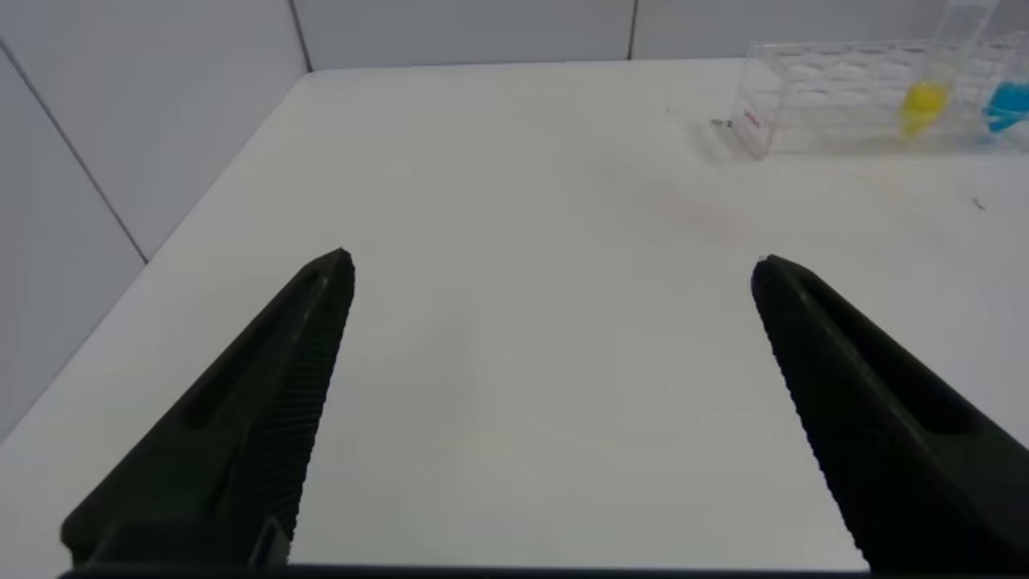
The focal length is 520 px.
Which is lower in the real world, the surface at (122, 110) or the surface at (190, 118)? the surface at (190, 118)
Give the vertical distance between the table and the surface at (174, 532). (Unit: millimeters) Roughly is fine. 170 millimetres
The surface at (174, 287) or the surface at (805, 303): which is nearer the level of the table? the surface at (174, 287)
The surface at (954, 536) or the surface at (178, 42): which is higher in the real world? the surface at (954, 536)
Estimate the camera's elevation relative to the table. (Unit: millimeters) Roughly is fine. 228 millimetres
